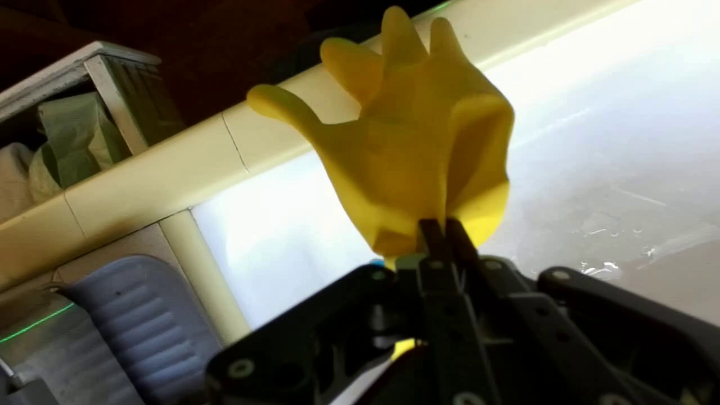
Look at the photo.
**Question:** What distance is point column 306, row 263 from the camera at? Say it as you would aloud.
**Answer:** Forty-nine centimetres.

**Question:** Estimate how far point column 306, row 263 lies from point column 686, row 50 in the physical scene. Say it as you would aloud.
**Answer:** Forty-seven centimetres.

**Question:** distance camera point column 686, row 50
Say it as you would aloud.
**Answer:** Forty-three centimetres.

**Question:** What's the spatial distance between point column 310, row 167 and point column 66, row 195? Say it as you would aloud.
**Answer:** Twenty centimetres.

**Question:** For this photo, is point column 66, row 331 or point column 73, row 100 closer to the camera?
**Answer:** Point column 66, row 331.

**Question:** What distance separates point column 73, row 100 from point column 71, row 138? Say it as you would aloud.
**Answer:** Four centimetres.

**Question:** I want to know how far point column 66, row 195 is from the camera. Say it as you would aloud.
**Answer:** Thirty-four centimetres.

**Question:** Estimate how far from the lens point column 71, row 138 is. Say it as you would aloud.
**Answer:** Forty-five centimetres.

